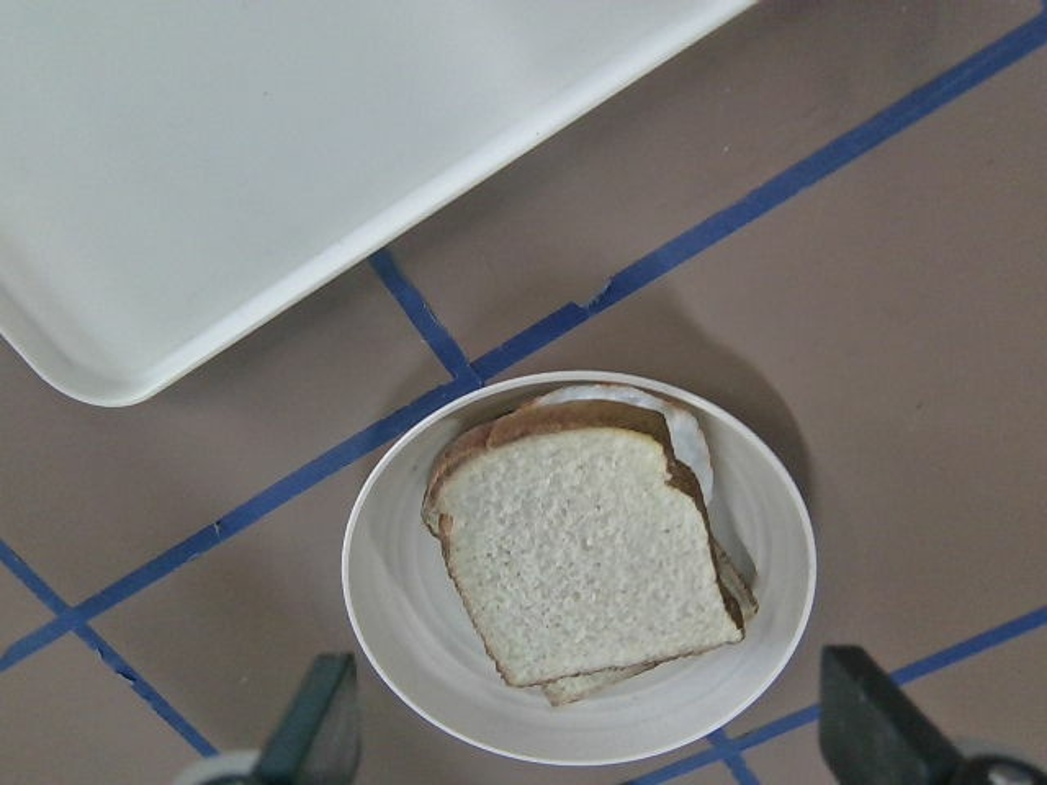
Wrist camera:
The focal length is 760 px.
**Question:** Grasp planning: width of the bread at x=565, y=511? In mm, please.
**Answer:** 102 mm

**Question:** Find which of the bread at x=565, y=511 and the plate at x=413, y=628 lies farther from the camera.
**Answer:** The plate

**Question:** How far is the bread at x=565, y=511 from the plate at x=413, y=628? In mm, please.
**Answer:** 118 mm

